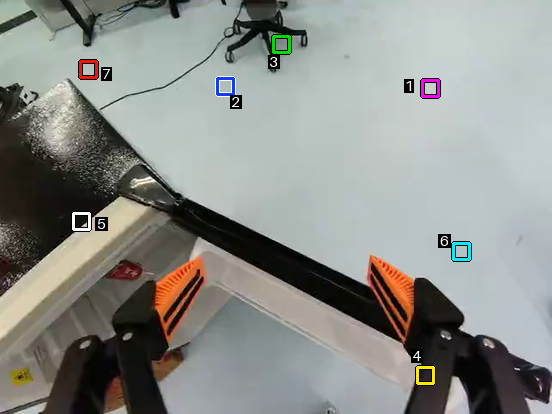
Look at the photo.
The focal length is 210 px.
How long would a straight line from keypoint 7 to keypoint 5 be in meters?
About 2.39 m
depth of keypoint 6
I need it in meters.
About 1.02 m
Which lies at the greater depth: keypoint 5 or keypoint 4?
Keypoint 5
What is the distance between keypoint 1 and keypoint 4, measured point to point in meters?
About 1.93 m
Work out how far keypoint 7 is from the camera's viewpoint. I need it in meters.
About 1.72 m
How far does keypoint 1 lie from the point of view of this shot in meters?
About 1.44 m
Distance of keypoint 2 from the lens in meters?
About 1.55 m
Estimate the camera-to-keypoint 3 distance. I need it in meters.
About 1.70 m
